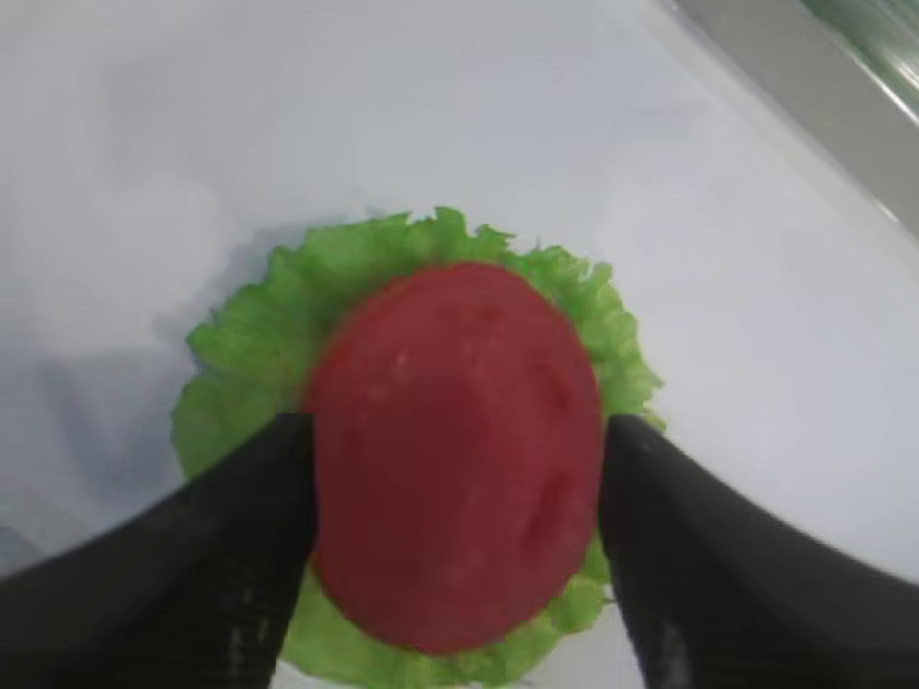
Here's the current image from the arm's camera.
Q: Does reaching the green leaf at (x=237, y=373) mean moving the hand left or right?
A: left
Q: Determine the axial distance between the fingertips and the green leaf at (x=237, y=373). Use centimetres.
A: 4.4 cm
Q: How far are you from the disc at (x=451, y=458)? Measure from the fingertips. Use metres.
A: 0.003 m
